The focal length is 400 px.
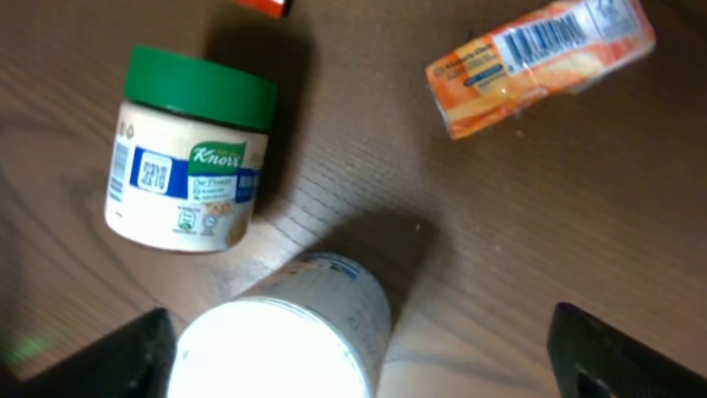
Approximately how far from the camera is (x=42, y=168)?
25.8cm

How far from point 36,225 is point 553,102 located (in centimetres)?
32.4

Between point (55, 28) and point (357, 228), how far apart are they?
0.22 meters

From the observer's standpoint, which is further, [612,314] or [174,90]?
[612,314]

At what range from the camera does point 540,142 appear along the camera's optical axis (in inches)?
7.56

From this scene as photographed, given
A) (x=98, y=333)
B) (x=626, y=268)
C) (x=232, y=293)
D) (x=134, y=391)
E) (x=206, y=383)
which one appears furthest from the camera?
(x=98, y=333)

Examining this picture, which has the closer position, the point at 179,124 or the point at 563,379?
the point at 563,379

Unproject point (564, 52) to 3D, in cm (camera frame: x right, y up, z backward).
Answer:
(7.5, 5.2, -13.9)

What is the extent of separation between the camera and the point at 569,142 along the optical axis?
0.620 feet

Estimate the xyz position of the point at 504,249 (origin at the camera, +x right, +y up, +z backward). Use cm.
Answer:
(7.7, -2.5, -20.1)

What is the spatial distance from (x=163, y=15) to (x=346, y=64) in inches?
4.45

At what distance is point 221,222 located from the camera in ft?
0.59

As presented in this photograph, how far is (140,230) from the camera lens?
170mm

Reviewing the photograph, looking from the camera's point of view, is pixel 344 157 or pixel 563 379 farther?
pixel 344 157

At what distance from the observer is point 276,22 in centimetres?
21.3

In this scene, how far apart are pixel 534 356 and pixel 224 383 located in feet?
0.50

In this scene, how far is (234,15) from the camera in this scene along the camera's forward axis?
21.8cm

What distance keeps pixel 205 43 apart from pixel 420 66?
0.12 meters

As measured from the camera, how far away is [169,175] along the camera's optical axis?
0.541ft

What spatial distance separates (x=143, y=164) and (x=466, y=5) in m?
0.17

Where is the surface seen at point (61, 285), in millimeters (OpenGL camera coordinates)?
(-196, -58, -266)

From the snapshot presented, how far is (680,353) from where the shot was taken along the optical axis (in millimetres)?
189

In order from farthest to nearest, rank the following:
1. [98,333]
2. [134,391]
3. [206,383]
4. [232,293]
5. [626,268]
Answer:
[98,333], [232,293], [626,268], [206,383], [134,391]
